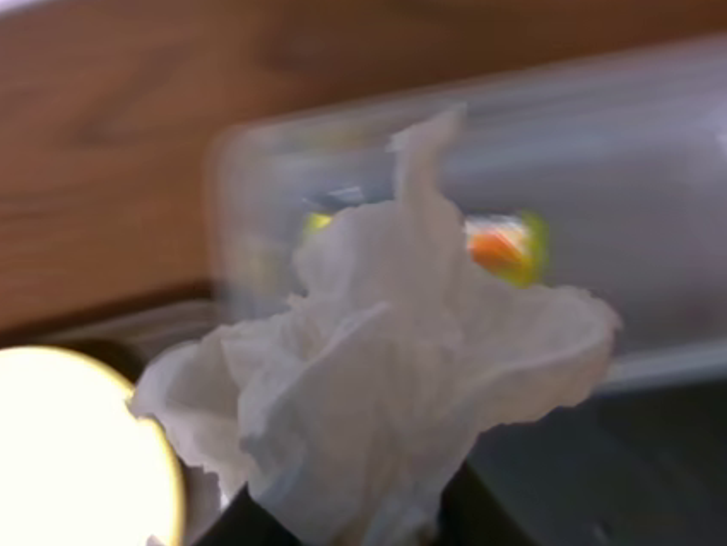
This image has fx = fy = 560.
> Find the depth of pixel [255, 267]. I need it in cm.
33.9 centimeters
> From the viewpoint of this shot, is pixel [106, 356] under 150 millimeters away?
no
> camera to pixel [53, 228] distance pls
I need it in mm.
351 millimeters
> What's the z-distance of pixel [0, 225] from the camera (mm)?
353 millimeters
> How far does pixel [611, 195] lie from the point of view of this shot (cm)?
33.5 centimeters
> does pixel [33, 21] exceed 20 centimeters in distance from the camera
yes
